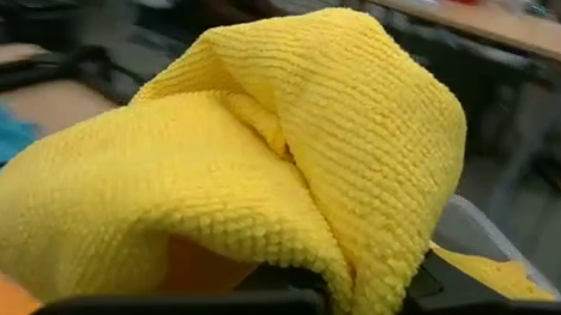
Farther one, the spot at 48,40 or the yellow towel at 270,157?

the spot at 48,40

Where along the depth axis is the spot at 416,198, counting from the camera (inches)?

roughly 2.8 in

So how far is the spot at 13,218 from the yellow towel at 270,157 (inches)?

roughly 2.3 in

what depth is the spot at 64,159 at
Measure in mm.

roughly 94 mm

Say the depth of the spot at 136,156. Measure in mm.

roughly 87 mm

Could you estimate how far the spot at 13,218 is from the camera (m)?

roughly 0.090 m

